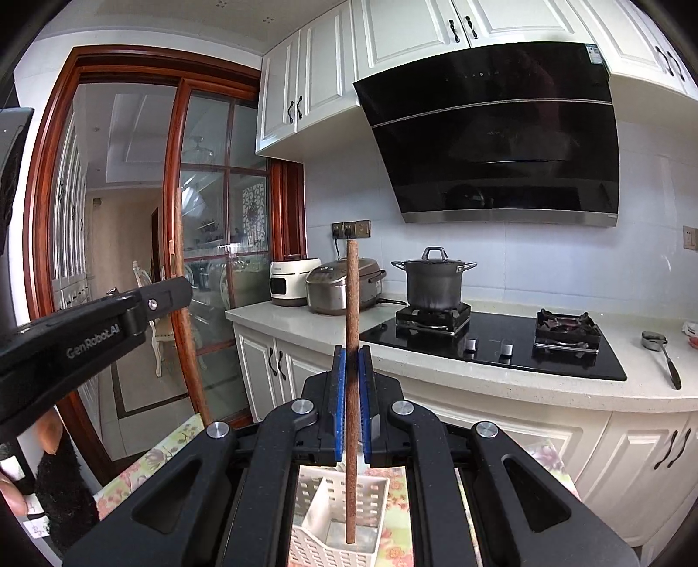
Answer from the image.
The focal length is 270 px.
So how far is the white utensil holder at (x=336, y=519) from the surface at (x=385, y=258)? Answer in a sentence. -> The distance from the white utensil holder at (x=336, y=519) to the surface at (x=385, y=258) is 1.183 meters.
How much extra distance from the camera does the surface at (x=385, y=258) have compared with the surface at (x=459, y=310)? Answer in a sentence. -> How much farther the surface at (x=385, y=258) is than the surface at (x=459, y=310) from the camera: 0.478 meters.
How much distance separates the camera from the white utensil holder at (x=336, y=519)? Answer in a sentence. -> In camera coordinates, the white utensil holder at (x=336, y=519) has a depth of 0.248 meters.
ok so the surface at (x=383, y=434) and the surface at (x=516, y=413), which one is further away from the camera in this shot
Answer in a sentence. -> For the surface at (x=383, y=434) versus the surface at (x=516, y=413), the deeper object is the surface at (x=516, y=413).
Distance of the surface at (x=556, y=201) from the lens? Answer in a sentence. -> The camera is separated from the surface at (x=556, y=201) by 0.699 meters.
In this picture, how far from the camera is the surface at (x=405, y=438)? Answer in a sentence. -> In camera coordinates, the surface at (x=405, y=438) has a depth of 0.070 meters.
